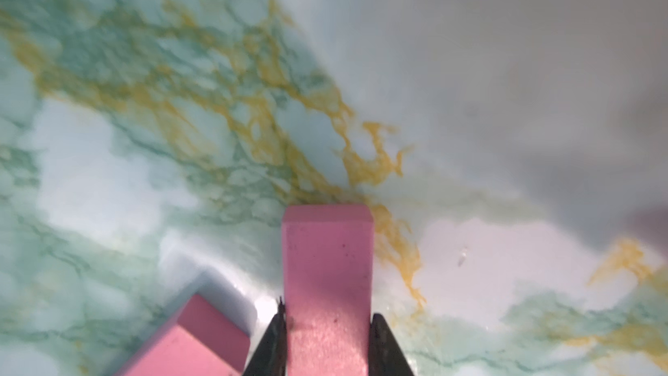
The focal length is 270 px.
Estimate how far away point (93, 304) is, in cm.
9.8
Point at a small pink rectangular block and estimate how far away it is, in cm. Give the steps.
Position in the image: (328, 233)
Edge pixels: (285, 299), (370, 298)
Apparent size = sqrt((370 - 285)^2 + (299 - 298)^2) = 85 px
Real size ≈ 2.6 cm
Depth = focal length * real size / apparent size = 270 * 2.6 / 85 = 8.3 cm
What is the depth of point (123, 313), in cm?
10.0
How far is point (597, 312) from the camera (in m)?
0.114
